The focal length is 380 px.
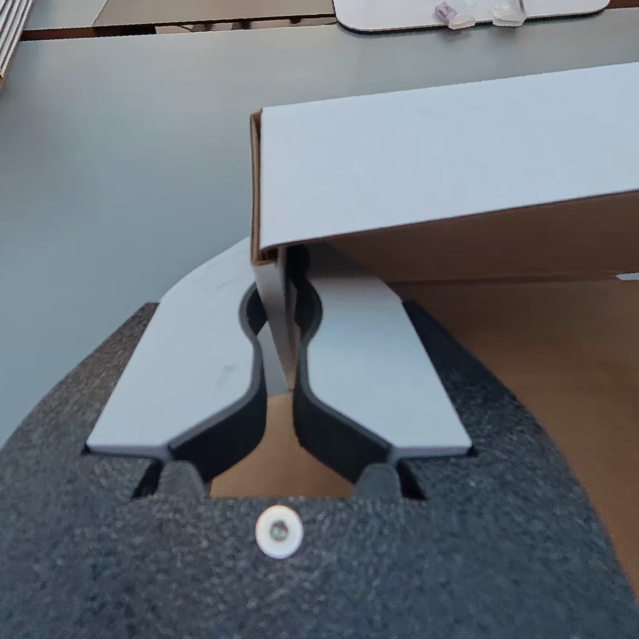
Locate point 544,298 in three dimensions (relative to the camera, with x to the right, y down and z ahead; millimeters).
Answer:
(105, -12, 192)

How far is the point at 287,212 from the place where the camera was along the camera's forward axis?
0.273 feet

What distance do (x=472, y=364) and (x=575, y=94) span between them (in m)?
0.075

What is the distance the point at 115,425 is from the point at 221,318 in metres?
0.031

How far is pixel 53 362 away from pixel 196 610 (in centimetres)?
17.3

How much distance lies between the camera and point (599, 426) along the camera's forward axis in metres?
0.170

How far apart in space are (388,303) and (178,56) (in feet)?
1.048

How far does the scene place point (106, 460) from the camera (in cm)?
6.2

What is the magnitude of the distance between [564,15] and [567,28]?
0.065 ft

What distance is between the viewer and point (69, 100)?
0.261 metres

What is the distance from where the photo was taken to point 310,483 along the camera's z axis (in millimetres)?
158

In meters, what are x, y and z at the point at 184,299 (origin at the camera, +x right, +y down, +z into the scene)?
(-0.034, -0.005, 0.092)

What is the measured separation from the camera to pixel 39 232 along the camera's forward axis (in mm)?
207

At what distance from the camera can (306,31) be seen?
0.987 feet

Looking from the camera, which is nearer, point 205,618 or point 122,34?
point 205,618

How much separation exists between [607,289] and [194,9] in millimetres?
400

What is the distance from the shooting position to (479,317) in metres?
0.189

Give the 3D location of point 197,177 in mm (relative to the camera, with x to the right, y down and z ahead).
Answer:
(-78, -92, 228)

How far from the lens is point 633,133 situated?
0.292ft
